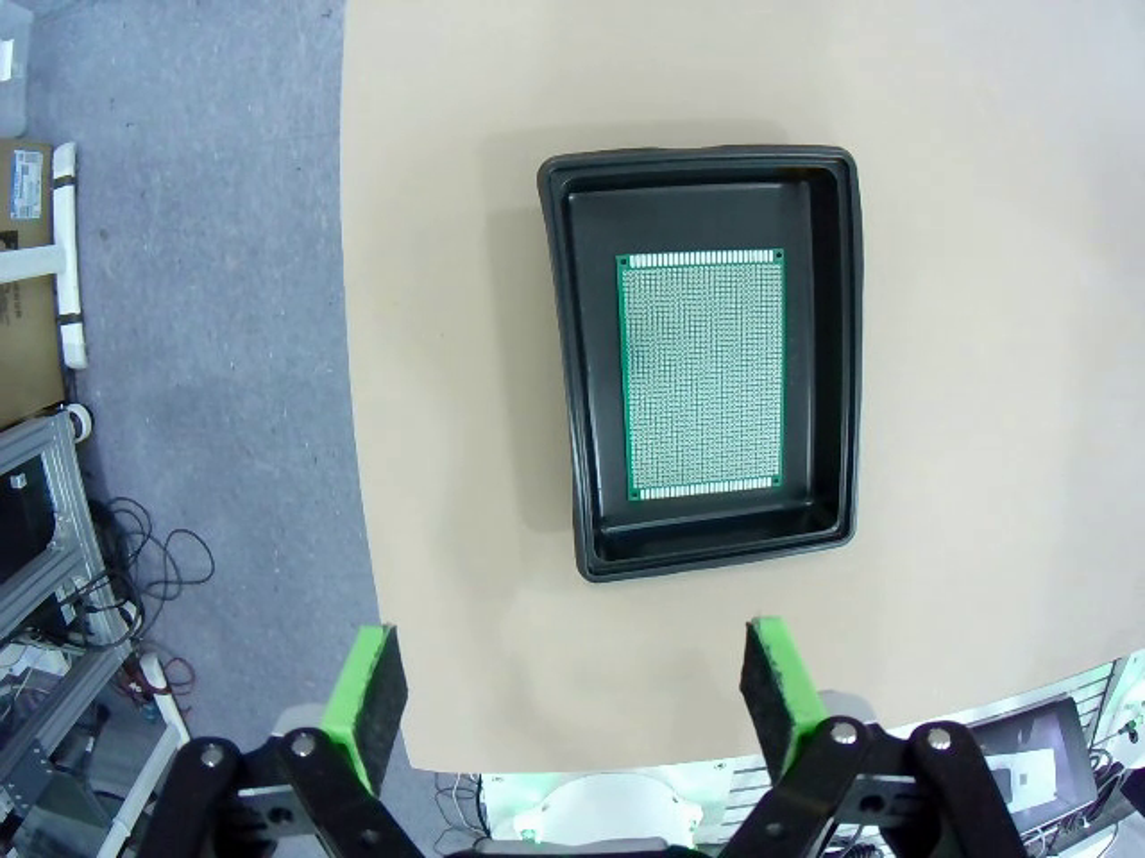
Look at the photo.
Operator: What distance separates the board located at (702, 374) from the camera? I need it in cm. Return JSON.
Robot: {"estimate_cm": 30.0}
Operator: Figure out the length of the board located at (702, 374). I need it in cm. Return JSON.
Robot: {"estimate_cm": 11.9}
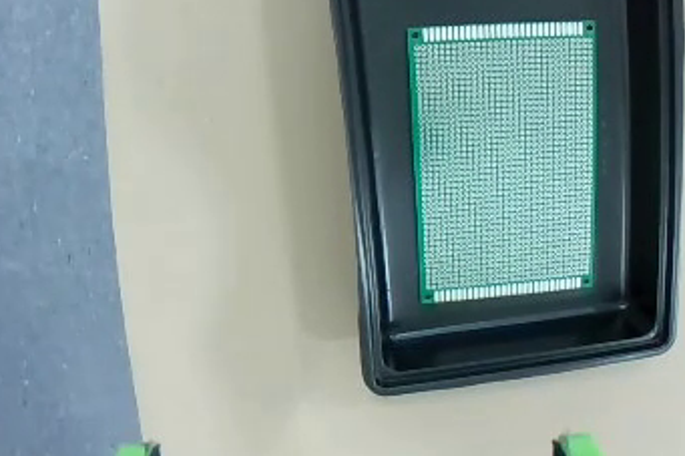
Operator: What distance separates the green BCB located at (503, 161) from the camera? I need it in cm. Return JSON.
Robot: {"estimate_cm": 30.0}
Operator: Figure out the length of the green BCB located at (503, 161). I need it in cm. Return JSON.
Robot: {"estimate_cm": 11.9}
